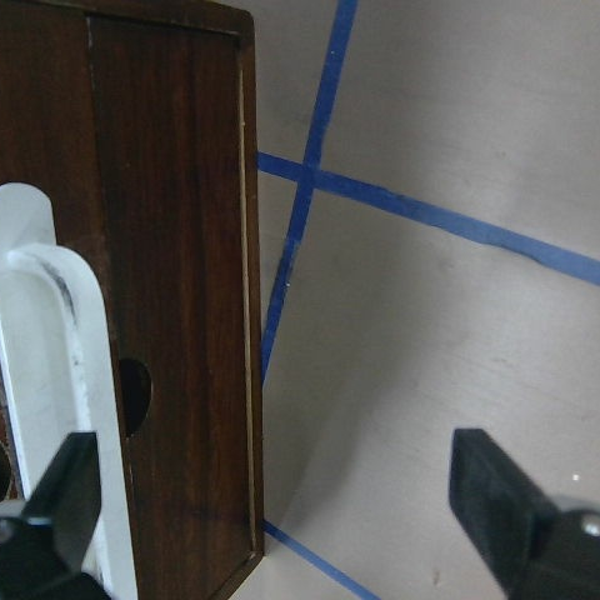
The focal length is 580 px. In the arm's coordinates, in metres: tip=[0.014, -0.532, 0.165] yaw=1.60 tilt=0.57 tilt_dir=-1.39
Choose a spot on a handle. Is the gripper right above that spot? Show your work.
Handle: at (46, 324)
Where the gripper would land: (433, 298)
Gap right in the image: about -0.096 m
Gap up in the image: about 0.016 m, ignoring height (the point only appears below the landing spot because of the viewpoint)
Image right, in the arm's axes = (cos(yaw), sin(yaw)) = (cos(1.60), sin(1.60)) = (-0.029, 1.000)
Image up, in the arm's axes = (-sin(yaw), cos(yaw)) = (-1.000, -0.029)
Move = gap right * image right + gap up * image up = -0.096 * (-0.029, 1.000) + 0.016 * (-1.000, -0.029) = (-0.013, -0.096) m
Goal = tip + move = (0.014, -0.532) + (-0.013, -0.096) = (0.001, -0.628) m
Distance to move = sqrt((-0.013)^2 + (-0.096)^2) = 0.097 m
Lined up (within 0.02 m)? 0.097 >= 0.02, so no
